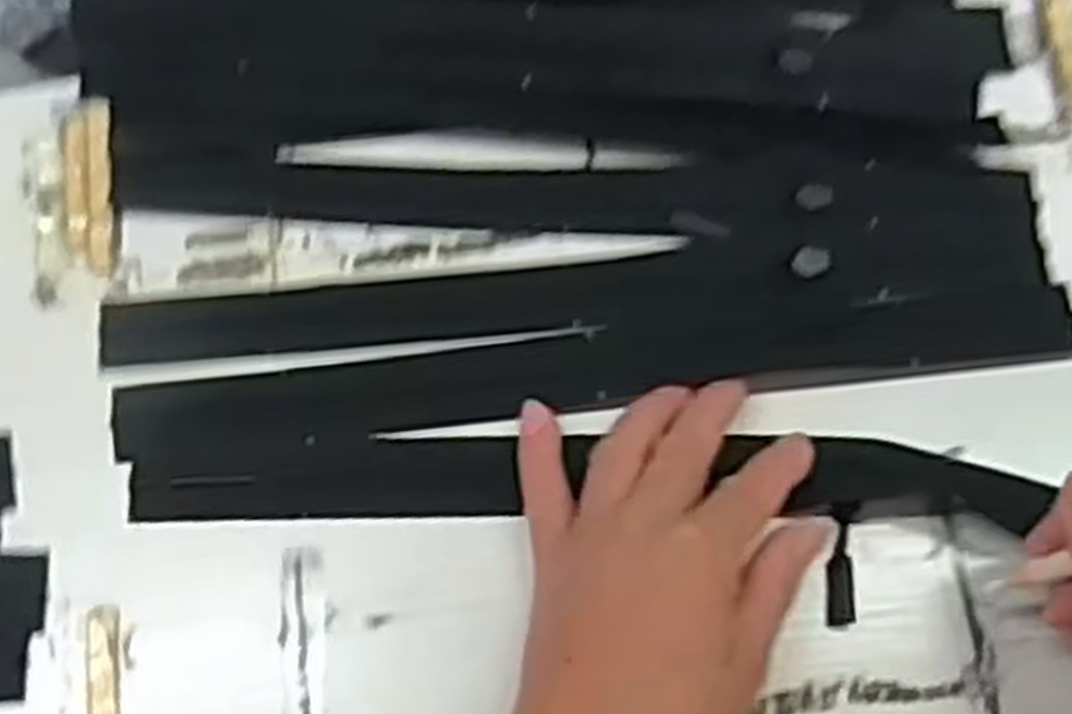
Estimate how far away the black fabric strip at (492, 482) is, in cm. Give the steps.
Opposite edges: (132, 470), (1057, 487)
True size: about 32.8 cm
Size in pixels = sqrt((1057 - 132)^2 + (487 - 470)^2) = 925 px
Focal length: about 1270 px
Distance from the camera = focal length * true size / size in pixels = 1270 * 32.8 / 925 = 45.0 cm
